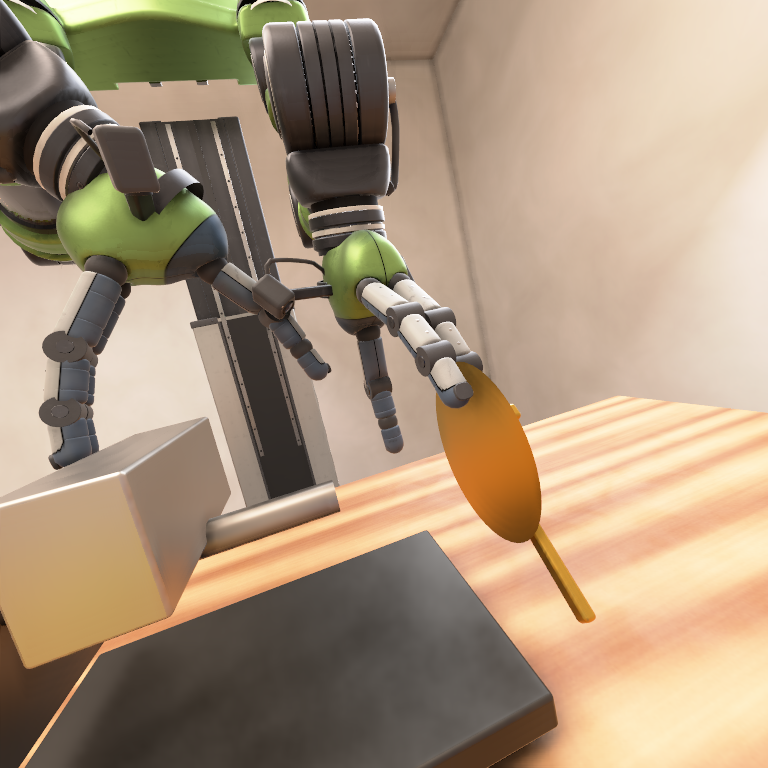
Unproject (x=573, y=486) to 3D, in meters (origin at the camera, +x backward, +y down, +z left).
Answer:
(-0.306, 0.095, -0.175)

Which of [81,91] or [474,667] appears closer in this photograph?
[474,667]

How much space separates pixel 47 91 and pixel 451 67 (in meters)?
2.256

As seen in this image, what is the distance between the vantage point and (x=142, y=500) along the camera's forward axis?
105 millimetres

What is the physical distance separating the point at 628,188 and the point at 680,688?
1382 mm

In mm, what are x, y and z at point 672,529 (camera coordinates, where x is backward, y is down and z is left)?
(-228, 100, -199)

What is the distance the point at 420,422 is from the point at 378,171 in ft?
6.102

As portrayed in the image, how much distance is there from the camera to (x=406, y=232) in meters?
1.929

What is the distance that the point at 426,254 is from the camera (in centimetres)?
197.0

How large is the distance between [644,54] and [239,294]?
55.66 inches

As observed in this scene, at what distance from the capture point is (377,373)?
0.949 feet

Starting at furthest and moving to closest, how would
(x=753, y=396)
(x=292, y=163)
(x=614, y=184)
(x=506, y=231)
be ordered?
(x=506, y=231), (x=614, y=184), (x=753, y=396), (x=292, y=163)

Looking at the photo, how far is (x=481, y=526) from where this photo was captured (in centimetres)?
27.9

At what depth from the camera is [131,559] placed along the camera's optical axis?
10.0 centimetres

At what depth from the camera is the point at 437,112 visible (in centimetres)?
192.3

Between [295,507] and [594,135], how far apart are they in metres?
1.543

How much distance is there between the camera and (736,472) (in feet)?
0.896

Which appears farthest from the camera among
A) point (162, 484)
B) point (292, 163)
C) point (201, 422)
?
point (292, 163)

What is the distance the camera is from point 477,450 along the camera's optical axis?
18.4 centimetres

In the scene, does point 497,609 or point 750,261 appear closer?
point 497,609

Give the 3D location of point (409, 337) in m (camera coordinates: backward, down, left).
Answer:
(-0.179, -0.025, -0.014)

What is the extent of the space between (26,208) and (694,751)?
0.549 meters
